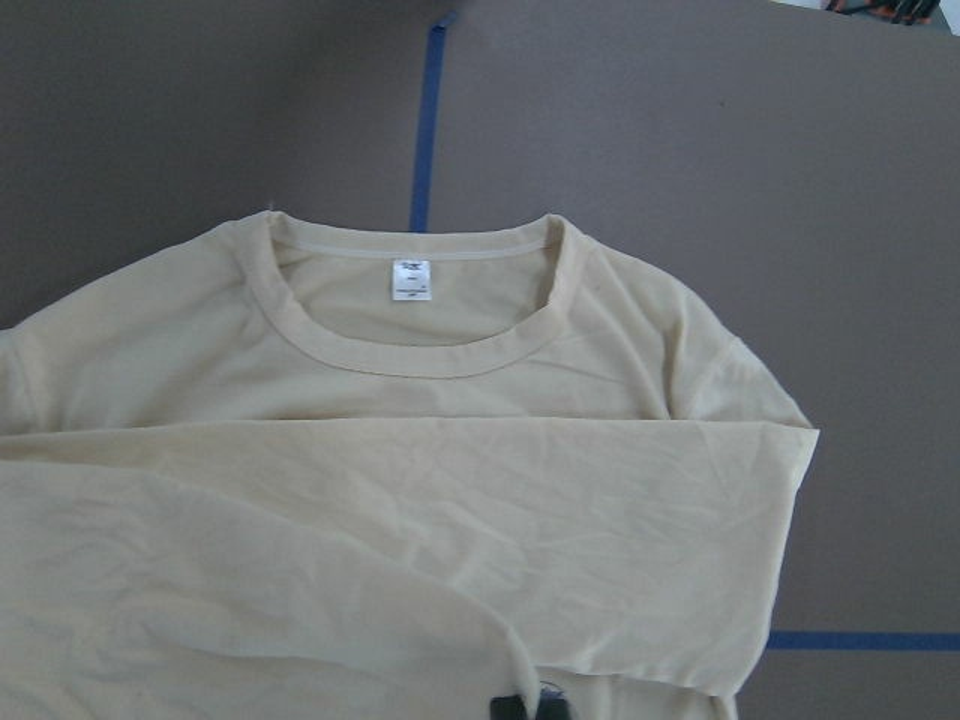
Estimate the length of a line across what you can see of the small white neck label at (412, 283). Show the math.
Real size ≈ 2.1 cm
Edges: (412, 260), (412, 299)
Apparent size = 299 − 260 = 39 px
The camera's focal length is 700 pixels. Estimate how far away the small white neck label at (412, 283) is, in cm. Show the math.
Depth = focal length × real size / apparent size = 700 × 2.1 / 39 = 37.7 cm
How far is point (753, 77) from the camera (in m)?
0.441
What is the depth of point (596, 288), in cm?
39.6
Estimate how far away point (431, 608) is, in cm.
28.1
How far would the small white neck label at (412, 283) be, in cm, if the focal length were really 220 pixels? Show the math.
Depth = focal length × real size / apparent size = 220 × 2.1 / 39 = 11.8 cm
